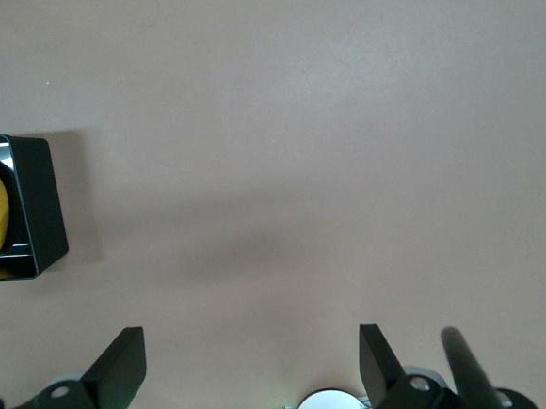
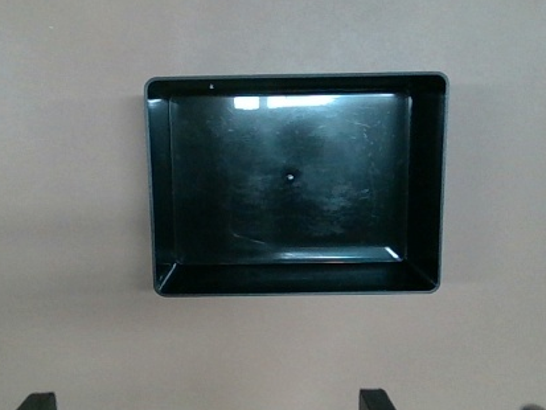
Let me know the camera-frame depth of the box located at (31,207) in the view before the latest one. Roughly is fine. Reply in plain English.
The distance from the camera to the box located at (31,207) in the view before the latest one is 60 cm.
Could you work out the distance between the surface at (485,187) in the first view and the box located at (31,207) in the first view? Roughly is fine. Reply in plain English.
The distance of the surface at (485,187) in the first view from the box located at (31,207) in the first view is about 77 cm.
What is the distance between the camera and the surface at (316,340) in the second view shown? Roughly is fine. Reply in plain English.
The estimated depth of the surface at (316,340) in the second view shown from the camera is 69 cm.
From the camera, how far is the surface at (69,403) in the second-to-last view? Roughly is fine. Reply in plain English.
Looking through the camera, the surface at (69,403) in the second-to-last view is about 10 cm away.
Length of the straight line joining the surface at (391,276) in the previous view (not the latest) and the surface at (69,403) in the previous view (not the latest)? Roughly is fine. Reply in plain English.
Measured point to point, the surface at (391,276) in the previous view (not the latest) and the surface at (69,403) in the previous view (not the latest) are 65 cm apart.
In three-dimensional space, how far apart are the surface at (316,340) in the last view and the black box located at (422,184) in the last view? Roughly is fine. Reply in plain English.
Taking depth into account, the surface at (316,340) in the last view and the black box located at (422,184) in the last view are 25 cm apart.
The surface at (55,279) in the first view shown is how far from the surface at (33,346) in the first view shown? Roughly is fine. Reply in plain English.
distance from the surface at (33,346) in the first view shown to the surface at (55,279) in the first view shown is roughly 17 cm
